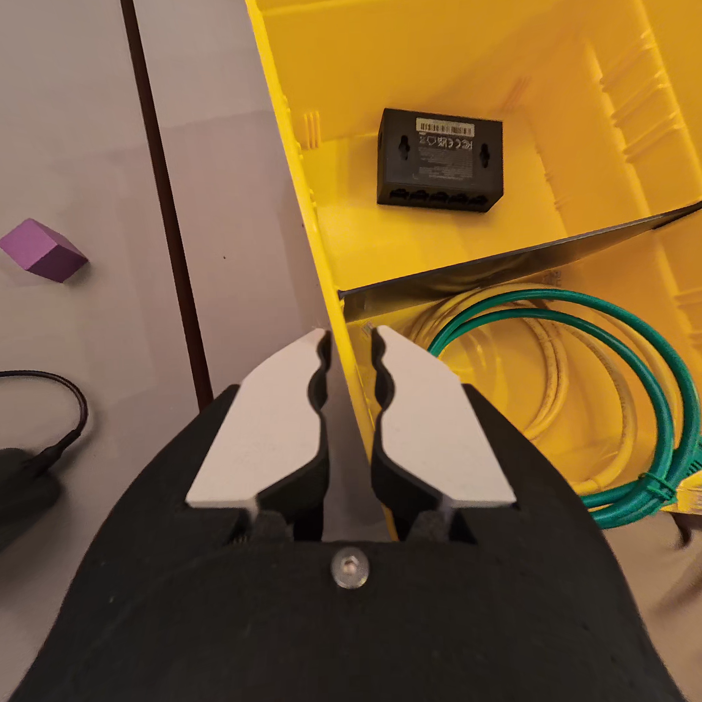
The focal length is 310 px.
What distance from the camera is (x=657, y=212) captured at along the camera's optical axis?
17.7 centimetres

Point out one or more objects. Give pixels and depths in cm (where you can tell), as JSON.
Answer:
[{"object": "coiled yellow cord", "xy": [556, 385]}, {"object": "switch", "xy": [439, 162], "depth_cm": 20.3}, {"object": "green cord", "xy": [656, 395]}, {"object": "dark divider", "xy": [520, 259], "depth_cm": 16.1}, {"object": "purple block", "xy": [41, 251], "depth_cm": 19.0}, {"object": "yellow bin", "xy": [335, 278]}]

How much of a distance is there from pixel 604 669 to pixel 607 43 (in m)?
0.286

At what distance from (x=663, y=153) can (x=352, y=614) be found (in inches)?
10.11

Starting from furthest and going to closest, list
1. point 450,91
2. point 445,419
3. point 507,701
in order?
point 450,91, point 445,419, point 507,701

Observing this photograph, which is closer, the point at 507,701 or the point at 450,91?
the point at 507,701

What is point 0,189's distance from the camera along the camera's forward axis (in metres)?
0.214

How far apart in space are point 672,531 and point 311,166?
407 millimetres

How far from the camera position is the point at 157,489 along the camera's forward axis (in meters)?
0.064

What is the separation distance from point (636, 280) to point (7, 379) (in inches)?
16.08

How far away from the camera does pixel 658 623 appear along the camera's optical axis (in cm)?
20.4

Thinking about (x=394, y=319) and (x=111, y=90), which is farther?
(x=111, y=90)

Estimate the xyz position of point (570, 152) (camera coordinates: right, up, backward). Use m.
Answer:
(0.152, 0.137, -0.213)

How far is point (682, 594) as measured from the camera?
8.49 inches

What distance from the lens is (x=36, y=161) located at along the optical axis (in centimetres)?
21.8

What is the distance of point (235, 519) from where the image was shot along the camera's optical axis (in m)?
0.061

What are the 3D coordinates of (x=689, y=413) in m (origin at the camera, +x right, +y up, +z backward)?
(0.164, -0.030, -0.146)

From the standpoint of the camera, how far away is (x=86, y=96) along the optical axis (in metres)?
0.226
